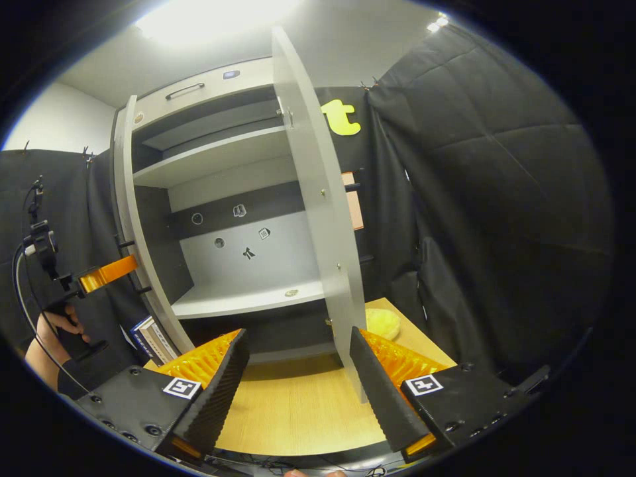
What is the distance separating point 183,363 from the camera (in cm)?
8.0

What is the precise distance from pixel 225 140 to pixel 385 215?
896 mm

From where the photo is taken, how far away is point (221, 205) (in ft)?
2.312

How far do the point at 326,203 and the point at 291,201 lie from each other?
0.522 meters

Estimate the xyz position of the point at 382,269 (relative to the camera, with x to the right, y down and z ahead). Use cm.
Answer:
(36.0, 19.0, 113.1)

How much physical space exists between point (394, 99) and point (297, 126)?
2.978 feet

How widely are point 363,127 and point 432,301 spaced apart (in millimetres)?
1120

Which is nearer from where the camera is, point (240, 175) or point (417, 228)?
point (240, 175)

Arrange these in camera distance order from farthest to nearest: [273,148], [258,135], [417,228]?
[417,228] → [273,148] → [258,135]

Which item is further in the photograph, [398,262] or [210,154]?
[398,262]

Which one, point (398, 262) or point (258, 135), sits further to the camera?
point (398, 262)

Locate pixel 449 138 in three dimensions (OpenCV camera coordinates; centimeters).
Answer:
(50.6, -42.4, 60.9)

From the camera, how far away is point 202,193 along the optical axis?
68.8 centimetres

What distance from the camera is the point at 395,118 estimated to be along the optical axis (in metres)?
0.871

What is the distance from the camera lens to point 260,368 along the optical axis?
59.7 cm

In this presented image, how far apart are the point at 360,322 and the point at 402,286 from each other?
0.973 m

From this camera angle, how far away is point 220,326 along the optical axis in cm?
70.2

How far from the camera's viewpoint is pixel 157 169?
0.398m

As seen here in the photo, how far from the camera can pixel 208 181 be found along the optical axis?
686mm

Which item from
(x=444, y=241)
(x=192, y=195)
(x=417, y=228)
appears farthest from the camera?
(x=417, y=228)

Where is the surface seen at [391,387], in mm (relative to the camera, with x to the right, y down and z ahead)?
(34, 72, 67)

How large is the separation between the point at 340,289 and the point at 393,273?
3.055 feet

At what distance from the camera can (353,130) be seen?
102.1cm
